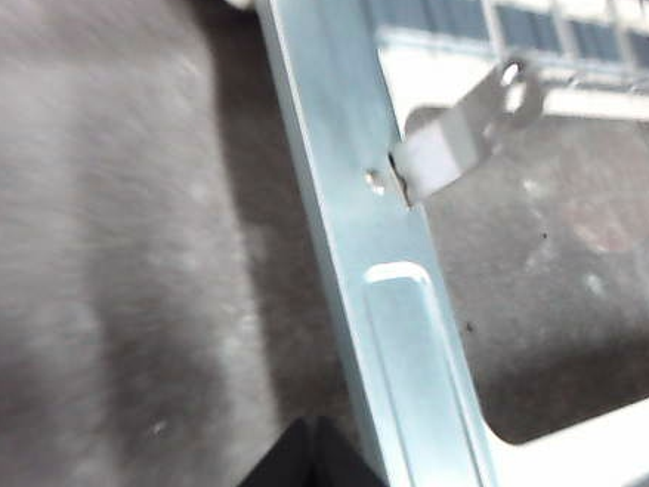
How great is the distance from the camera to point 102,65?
0.573ft

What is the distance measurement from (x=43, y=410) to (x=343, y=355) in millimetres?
64

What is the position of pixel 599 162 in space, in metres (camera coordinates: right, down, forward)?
(0.117, -0.034, 0.291)

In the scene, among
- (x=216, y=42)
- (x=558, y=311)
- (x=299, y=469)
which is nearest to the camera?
(x=299, y=469)

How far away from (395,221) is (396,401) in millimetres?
41

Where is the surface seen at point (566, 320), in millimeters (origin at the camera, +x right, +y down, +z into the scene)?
(88, 28, 245)

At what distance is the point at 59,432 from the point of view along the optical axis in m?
0.140

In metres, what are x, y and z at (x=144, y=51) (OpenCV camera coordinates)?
(-0.049, -0.052, 0.183)

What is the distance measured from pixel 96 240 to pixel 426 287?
0.078m

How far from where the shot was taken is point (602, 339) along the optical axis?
0.254 metres

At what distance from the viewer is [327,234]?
14.4 centimetres

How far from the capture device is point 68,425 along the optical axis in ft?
0.463

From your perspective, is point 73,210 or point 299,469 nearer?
point 299,469

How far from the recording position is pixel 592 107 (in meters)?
0.298

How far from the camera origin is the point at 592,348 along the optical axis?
249 mm

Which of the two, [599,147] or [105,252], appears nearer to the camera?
[105,252]

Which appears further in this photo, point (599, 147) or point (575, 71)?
point (599, 147)

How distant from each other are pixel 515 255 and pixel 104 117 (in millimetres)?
147

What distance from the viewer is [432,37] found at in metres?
0.189

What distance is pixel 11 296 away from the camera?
0.144 metres

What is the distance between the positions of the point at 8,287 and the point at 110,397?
32mm

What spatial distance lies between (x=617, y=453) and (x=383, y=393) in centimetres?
7.9

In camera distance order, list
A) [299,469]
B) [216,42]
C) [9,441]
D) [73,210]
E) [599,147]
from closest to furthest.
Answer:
1. [299,469]
2. [9,441]
3. [73,210]
4. [216,42]
5. [599,147]
